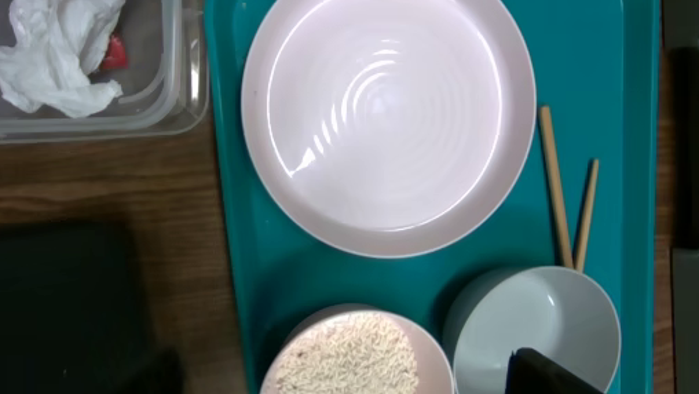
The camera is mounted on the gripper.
1. Which object, the spot at (677, 375) or the spot at (497, 269), has more distance to the camera?
The spot at (677, 375) lies farther out.
2. I'm wondering how far the spot at (191, 380) is from the spot at (29, 312).
~106 millimetres
3. What's the as-the-crow-flies distance from the spot at (523, 302) to the spot at (677, 375)?
~172 millimetres
4. What distance separates the spot at (366, 258) from the spot at (497, 269)?
Estimated: 96 millimetres.
